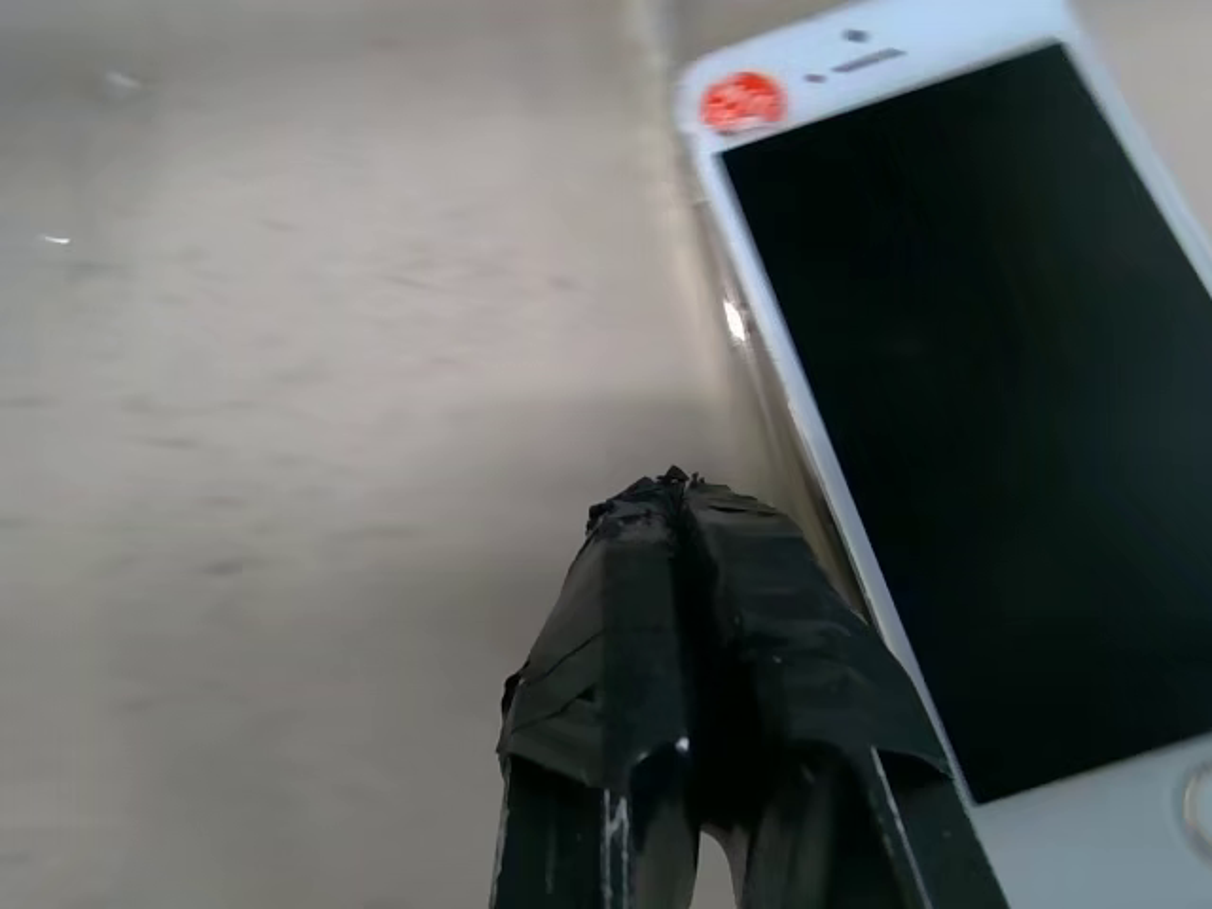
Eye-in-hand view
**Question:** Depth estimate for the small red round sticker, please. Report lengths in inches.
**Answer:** 4.4

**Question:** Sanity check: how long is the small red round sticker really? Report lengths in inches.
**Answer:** 0.5

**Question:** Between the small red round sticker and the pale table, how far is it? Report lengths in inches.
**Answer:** 3.1

